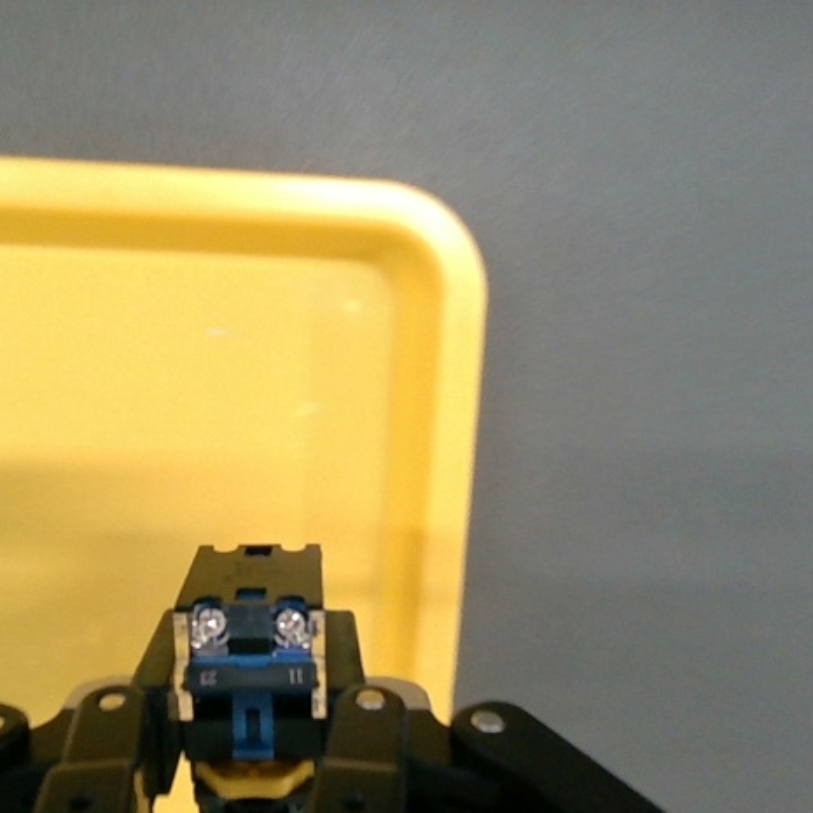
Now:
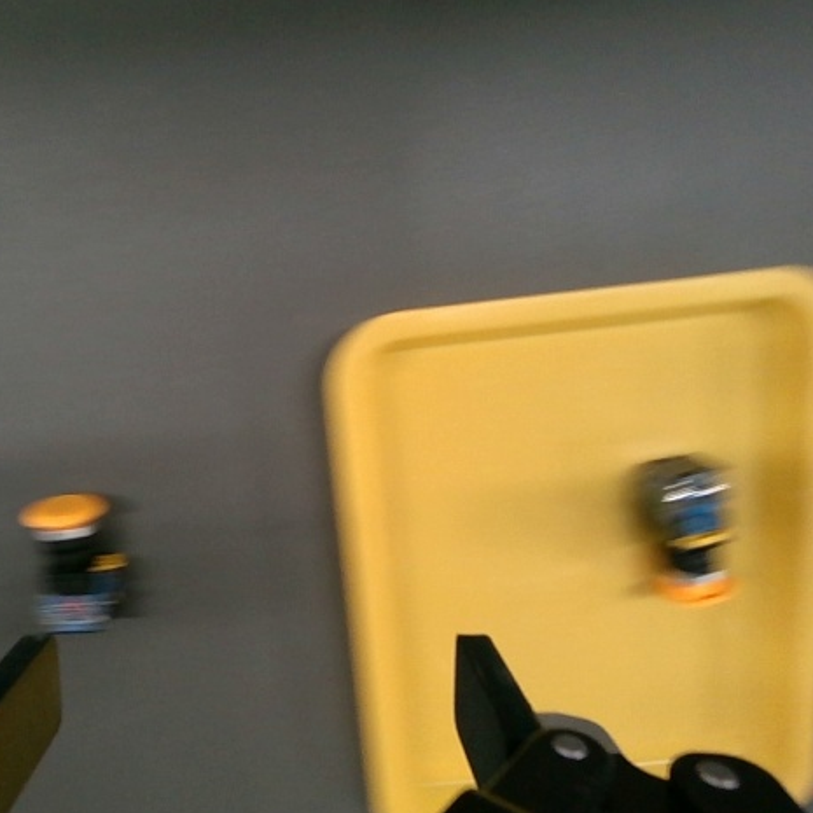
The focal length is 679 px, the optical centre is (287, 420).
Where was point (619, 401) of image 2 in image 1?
[169, 379]
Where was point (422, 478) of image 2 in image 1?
out of view
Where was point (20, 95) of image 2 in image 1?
out of view
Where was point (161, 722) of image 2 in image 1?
out of view
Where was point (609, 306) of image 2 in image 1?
[113, 201]
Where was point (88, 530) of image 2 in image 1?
out of view
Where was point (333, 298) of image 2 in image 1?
out of view
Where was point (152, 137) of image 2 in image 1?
out of view
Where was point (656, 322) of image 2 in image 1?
[231, 261]
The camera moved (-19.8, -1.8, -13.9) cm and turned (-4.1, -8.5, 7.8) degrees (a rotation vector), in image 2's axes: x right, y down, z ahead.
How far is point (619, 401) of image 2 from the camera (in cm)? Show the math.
In image 1: (169, 379)
Lens distortion: small
Without the rotation = (169, 379) rotated by (4.1, 8.5, -7.8) degrees = (263, 340)
Shift in x = 263 - 619 = -356 px
Pixels from centre = 263 - 287 = -24 px
Depth = (focal length * move right - pixels from centre * move ahead) / shift = (679 * (-19.8) - (-24) * (-13.9)) / (-356) = (-13444.2 - 333.6) / (-356) = -13777.8 / (-356) = 38.7 cm
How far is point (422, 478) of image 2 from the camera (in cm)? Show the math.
In image 1: out of view, so can't triangulate
Depth by eye ~ 39.4 cm
